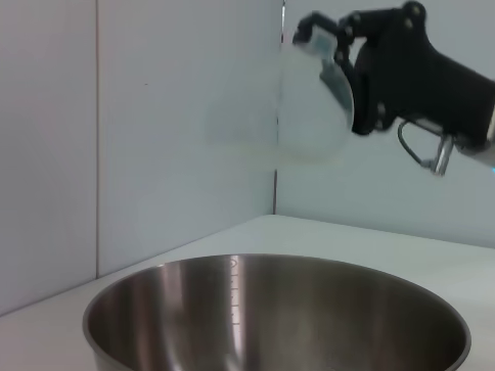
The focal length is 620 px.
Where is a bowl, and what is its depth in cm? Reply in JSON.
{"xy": [274, 338], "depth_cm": 47.1}
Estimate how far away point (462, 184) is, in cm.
91.2
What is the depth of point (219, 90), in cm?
85.7
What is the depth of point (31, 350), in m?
0.50
